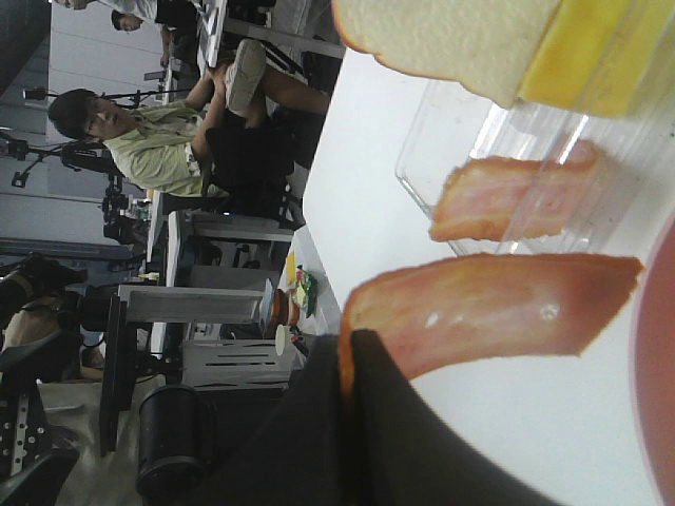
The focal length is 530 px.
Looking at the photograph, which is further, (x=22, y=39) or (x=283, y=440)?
(x=22, y=39)

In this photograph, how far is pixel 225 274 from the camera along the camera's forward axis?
9.566 feet

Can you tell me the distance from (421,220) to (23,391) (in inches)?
14.65

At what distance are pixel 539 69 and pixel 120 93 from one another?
480.6cm

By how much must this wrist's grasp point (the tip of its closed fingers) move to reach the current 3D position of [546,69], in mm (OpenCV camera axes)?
(84, -97, 92)

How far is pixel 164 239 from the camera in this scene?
9.079ft

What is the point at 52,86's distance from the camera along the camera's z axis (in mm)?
4315

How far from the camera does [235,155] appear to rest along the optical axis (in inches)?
79.41

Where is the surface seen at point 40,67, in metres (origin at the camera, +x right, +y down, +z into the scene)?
(-2.491, -1.385, 4.465)

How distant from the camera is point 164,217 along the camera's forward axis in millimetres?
2716

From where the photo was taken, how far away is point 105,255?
4556mm

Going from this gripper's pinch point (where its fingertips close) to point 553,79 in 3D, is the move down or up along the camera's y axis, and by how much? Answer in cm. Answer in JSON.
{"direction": "up", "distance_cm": 9.4}

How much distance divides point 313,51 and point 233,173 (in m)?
0.604

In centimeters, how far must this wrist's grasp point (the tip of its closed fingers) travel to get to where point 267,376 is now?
111.8

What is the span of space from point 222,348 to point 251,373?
0.107 m

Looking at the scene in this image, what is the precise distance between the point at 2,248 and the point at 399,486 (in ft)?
16.460

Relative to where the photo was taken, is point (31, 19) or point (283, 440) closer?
point (283, 440)

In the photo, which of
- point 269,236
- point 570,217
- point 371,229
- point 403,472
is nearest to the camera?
point 403,472

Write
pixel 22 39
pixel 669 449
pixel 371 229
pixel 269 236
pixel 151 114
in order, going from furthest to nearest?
pixel 22 39, pixel 269 236, pixel 151 114, pixel 371 229, pixel 669 449

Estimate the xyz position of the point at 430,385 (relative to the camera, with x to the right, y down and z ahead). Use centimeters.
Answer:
(7.0, 11.4, 39.5)

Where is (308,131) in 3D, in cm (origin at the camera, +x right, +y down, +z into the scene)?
(-12.2, -43.2, 223.7)

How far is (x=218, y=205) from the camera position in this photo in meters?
2.276

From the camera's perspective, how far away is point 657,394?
0.666 feet

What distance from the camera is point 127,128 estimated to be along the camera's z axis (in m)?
1.916

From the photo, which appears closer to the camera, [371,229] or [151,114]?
[371,229]

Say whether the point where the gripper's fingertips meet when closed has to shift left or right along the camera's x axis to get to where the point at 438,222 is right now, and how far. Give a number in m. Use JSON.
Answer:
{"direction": "right", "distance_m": 0.044}

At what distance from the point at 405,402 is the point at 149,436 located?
0.483 m
